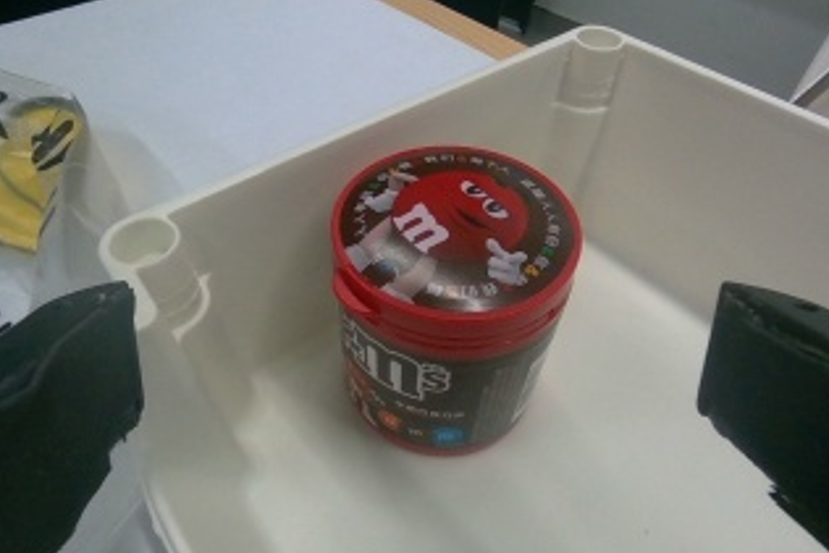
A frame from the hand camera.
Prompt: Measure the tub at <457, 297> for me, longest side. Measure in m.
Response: 0.093 m

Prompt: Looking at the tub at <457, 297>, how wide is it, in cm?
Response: 5.6 cm

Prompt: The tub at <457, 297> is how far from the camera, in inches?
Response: 5.1 in

